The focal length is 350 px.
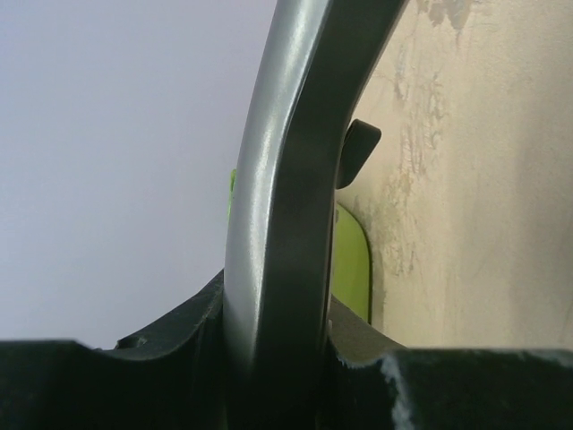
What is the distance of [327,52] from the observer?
0.06 meters

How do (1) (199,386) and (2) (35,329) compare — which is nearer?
(1) (199,386)

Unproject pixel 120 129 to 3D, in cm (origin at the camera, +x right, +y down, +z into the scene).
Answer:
(-28.6, -14.7, 57.6)

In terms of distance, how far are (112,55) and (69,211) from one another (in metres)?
0.27

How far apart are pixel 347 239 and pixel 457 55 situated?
0.20 meters

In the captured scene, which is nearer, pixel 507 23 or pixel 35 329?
pixel 507 23

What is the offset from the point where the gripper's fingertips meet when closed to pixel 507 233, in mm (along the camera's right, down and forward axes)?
(128, -16, 44)

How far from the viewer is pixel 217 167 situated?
617 mm

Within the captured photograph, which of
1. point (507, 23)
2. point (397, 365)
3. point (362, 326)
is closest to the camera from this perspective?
point (397, 365)

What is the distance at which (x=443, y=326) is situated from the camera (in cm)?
25.6

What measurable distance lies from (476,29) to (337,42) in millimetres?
196

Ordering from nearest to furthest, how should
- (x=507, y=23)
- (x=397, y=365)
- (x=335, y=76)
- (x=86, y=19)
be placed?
(x=397, y=365) → (x=335, y=76) → (x=507, y=23) → (x=86, y=19)

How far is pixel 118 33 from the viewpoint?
0.56m

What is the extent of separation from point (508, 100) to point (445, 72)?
0.06m

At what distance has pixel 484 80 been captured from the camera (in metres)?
0.20

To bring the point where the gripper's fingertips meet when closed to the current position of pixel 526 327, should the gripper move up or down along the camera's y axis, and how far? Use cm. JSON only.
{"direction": "down", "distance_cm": 3.4}

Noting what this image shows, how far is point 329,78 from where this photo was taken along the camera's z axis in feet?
0.21

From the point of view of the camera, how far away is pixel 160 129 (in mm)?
590

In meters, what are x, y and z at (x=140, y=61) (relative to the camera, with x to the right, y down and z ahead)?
(-0.253, -0.260, 0.574)

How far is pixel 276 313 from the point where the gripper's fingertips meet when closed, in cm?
8.0

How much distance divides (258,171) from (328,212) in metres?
0.02

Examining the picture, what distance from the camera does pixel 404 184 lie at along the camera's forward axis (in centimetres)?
30.2

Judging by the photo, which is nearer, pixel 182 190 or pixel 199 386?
pixel 199 386

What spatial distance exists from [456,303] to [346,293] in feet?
0.45

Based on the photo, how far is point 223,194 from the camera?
24.55 inches

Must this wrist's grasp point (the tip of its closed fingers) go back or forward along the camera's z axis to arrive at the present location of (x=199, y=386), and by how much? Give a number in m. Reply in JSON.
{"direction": "back", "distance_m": 0.077}

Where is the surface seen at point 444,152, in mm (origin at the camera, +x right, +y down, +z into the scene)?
(107, -46, 245)
